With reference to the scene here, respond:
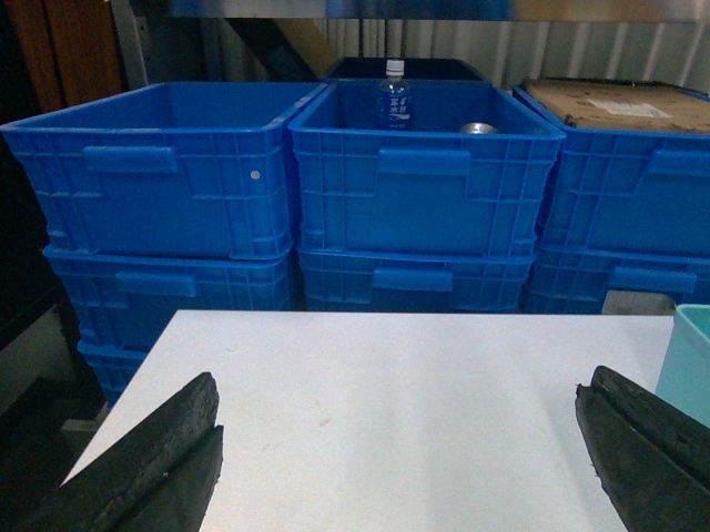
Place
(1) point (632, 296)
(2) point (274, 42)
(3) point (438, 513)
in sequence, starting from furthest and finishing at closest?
(2) point (274, 42) > (1) point (632, 296) > (3) point (438, 513)

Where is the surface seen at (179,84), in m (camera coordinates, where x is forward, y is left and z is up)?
(0.836, 0.346, 0.361)

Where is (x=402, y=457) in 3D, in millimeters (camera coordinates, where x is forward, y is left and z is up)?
(382, -32, -154)

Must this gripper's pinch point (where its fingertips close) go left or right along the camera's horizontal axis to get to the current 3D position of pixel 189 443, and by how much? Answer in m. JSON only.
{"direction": "left", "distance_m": 0.043}

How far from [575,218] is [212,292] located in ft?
1.584

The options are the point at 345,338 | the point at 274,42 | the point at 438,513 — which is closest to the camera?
the point at 438,513

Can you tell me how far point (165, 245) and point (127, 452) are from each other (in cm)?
53.3

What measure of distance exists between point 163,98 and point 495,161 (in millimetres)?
630

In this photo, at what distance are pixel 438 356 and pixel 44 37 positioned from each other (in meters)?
0.840

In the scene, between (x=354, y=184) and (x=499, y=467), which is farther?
(x=354, y=184)

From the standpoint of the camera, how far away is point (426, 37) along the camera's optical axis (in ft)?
6.139

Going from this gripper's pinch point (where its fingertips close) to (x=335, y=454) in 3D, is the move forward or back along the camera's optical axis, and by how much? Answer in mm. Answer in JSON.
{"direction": "forward", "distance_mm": 282}

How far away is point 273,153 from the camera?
506 millimetres

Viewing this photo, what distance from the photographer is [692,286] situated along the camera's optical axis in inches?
23.41

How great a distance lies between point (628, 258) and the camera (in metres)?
0.597

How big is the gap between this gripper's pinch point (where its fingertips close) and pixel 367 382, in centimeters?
37.0

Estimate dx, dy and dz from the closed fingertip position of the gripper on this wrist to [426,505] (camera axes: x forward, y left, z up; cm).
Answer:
(24.3, -3.9, -15.3)

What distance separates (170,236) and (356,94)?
1.598ft

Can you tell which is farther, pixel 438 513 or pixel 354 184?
pixel 354 184

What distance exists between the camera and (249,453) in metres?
0.383

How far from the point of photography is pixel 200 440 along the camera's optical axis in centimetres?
9.3

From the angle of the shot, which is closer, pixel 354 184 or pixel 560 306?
pixel 354 184

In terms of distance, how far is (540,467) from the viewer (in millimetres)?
372

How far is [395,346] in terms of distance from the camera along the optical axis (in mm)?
511

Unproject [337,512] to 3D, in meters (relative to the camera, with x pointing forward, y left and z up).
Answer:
(0.338, 0.020, -0.178)

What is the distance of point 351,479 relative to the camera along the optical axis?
1.187ft

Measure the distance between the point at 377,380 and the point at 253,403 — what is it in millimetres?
125
